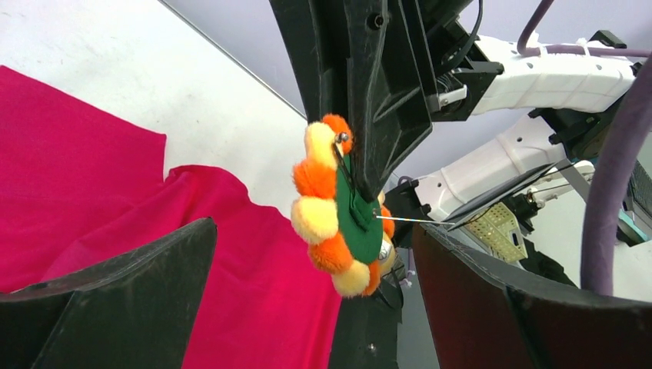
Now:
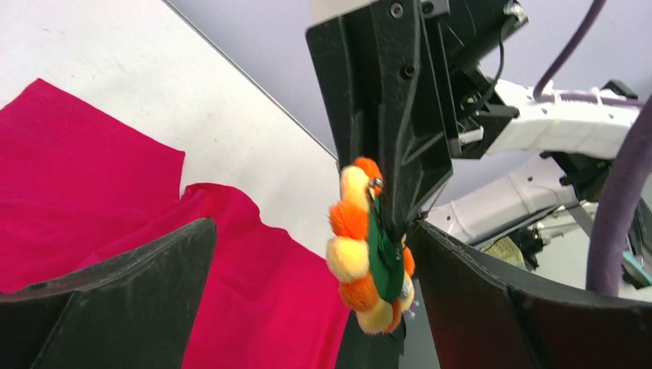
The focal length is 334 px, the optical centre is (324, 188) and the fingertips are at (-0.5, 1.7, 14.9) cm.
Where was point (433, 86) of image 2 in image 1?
[405, 37]
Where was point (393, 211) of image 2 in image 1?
[364, 168]
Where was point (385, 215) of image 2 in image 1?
[356, 173]
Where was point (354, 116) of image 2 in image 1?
[322, 74]
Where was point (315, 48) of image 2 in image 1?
[277, 3]
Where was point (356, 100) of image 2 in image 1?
[324, 57]
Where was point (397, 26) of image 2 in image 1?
out of view
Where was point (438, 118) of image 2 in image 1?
[413, 72]
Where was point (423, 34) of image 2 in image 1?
out of view
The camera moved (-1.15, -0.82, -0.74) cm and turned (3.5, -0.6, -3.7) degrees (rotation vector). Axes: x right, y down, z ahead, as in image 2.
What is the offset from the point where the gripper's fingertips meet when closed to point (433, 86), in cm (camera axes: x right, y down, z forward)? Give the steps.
In image 1: (405, 37)
Lens distortion: small
With the camera's turn undone = (405, 37) rotated by (-3.5, 0.6, 3.7) degrees = (415, 66)
Parallax in y = 66 - 86 = -20 px
Pixels from centre = 66 - 188 = -122 px
Depth = (focal length × move down - pixels from centre × move ahead) / parallax = (334 × (-0.82) - (-122) × (-0.74)) / (-20) = (-273.88 - 90.28) / (-20) = -364.16 / (-20) = 18.2 cm
Right of the camera = (x - centre x) × depth / focal length = (433 - 324) × 18.2 / 334 = 5.9 cm
Down from the camera = (y - centre y) × depth / focal length = (86 - 188) × 18.2 / 334 = -5.6 cm
Offset = (right, down, depth) - fingertips = (5.9, -5.6, 18.2) - (-0.5, 1.7, 14.9) = (6.4, -7.3, 3.3) cm
Would closing now pinch that exact spot? no
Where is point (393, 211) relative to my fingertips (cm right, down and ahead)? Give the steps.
In image 1: (364, 168)
Lens distortion: small
With the camera's turn undone = (364, 168) rotated by (-3.5, 0.6, 3.7) degrees = (368, 191)
Parallax in x = 368 - 393 = -25 px
Pixels from centre = 368 - 324 = 44 px
Depth = (focal length × move right - pixels from centre × move ahead) / parallax = (334 × (-1.15) - 44 × (-0.74)) / (-25) = (-384.1 - (-32.56)) / (-25) = -351.54 / (-25) = 14.1 cm
Right of the camera = (x - centre x) × depth / focal length = (393 - 324) × 14.1 / 334 = 2.9 cm
Down from the camera = (y - centre y) × depth / focal length = (211 - 188) × 14.1 / 334 = 1.0 cm
Offset = (right, down, depth) - fingertips = (2.9, 1.0, 14.1) - (-0.5, 1.7, 14.9) = (3.4, -0.7, -0.8) cm
Would closing now pinch that exact spot? maybe
